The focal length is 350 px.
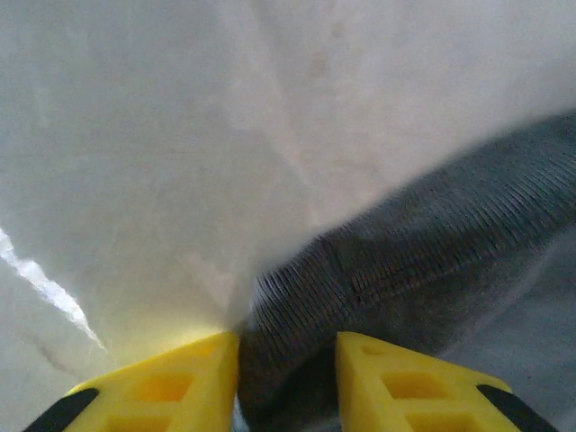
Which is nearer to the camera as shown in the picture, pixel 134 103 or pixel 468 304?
pixel 134 103

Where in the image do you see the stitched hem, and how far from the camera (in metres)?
(360, 280), 0.082 metres

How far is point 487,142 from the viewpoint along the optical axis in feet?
0.295

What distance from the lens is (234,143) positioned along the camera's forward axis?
0.067 metres

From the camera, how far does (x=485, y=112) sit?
0.086m

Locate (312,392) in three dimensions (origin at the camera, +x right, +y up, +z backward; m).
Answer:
(0.008, -0.046, -0.092)

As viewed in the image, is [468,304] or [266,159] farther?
[468,304]

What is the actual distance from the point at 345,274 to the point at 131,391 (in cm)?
4.9

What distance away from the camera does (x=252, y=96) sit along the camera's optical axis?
0.209 feet

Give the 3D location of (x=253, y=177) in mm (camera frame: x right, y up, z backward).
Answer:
(-6, 8, -72)

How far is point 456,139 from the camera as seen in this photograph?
0.283 ft

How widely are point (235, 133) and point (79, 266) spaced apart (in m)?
0.040

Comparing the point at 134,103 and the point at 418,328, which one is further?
the point at 418,328

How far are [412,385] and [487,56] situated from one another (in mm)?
73

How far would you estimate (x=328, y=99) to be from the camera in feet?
0.228

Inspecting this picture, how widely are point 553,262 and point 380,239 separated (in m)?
0.054

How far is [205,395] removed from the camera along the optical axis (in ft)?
0.201

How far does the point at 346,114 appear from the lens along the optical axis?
0.072 meters
